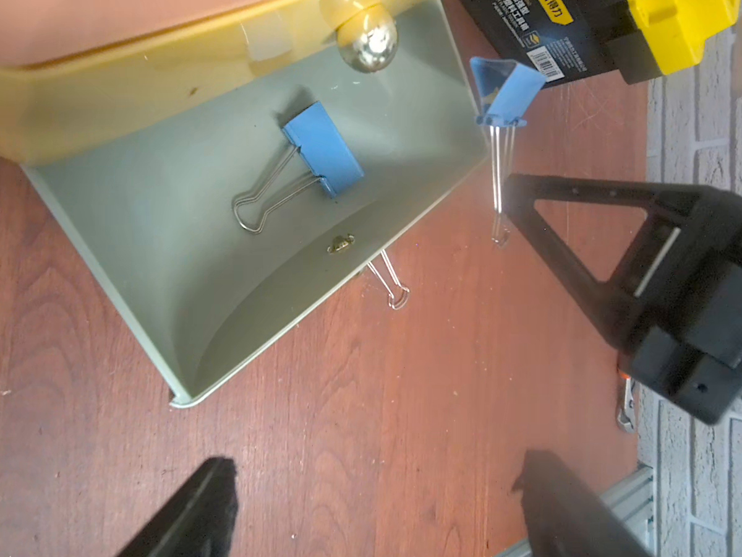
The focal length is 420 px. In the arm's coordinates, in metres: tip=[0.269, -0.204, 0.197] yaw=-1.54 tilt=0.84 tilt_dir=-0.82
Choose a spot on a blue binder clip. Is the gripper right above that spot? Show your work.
Blue binder clip: pixel (311, 131)
Spot straight below the gripper: (238, 375)
Offset right in the picture ≈ 0.066 m
Offset up in the picture ≈ 0.114 m
Picture right, in the arm's axes = (cos(yaw), sin(yaw)) = (cos(-1.54), sin(-1.54)) = (0.031, -1.000)
Picture up, in the arm's axes = (-sin(yaw), cos(yaw)) = (1.000, 0.031)
Move = offset right × picture right + offset up × picture up = 0.066 × (0.031, -1.000) + 0.114 × (1.000, 0.031) = (0.116, -0.062) m
Target = tip + move = (0.269, -0.204) + (0.116, -0.062) = (0.385, -0.266) m
Length of the move = √(0.116² + (-0.062)²) = 0.132 m
Lined up (within 0.02 m)? 0.132 ≥ 0.02, so no
